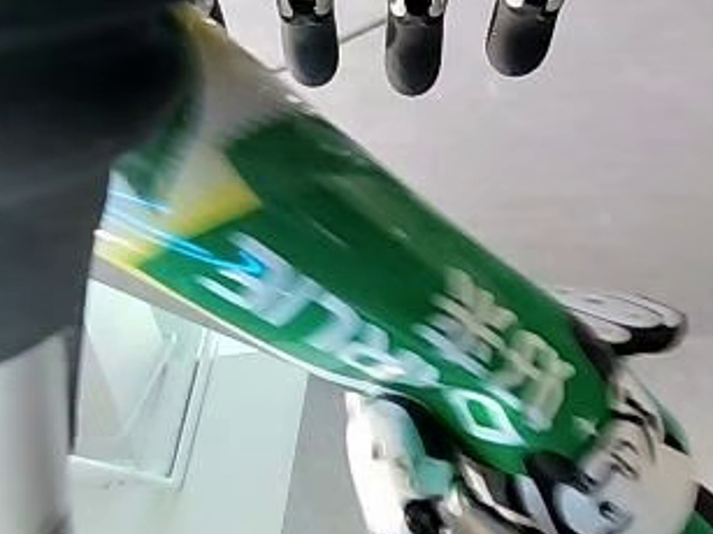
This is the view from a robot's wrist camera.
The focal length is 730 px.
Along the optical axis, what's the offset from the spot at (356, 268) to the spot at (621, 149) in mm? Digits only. 931
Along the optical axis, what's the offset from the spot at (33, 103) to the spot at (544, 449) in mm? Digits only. 138
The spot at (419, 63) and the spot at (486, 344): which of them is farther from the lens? spot at (419, 63)
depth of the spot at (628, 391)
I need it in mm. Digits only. 212
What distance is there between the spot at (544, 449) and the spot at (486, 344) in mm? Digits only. 37
